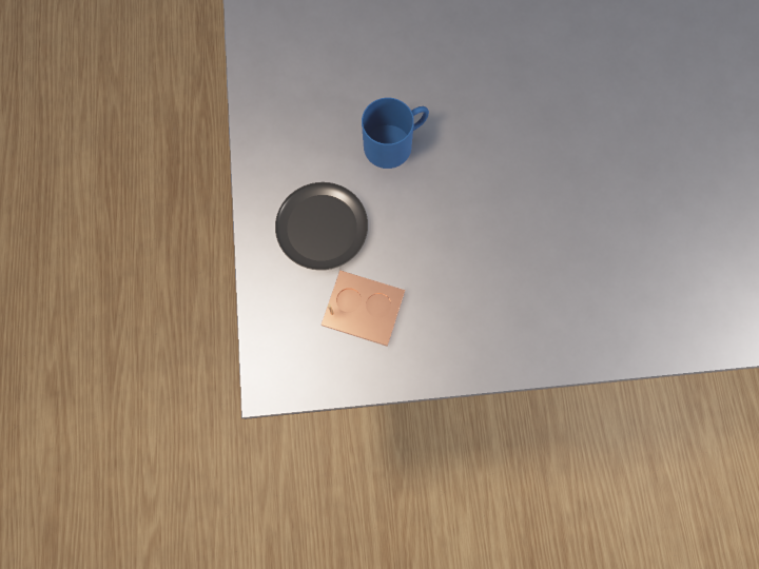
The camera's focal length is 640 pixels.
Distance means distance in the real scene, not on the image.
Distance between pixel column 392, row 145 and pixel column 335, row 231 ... 172 mm
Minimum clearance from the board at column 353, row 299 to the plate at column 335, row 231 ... 6 mm
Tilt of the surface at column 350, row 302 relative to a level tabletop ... 0 deg
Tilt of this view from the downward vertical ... 14 deg
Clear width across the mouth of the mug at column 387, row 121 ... 81 mm
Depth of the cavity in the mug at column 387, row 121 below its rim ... 89 mm
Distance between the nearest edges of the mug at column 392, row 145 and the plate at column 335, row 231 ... 67 mm
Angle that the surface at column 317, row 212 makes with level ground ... 0 deg
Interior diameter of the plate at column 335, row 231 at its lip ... 153 mm
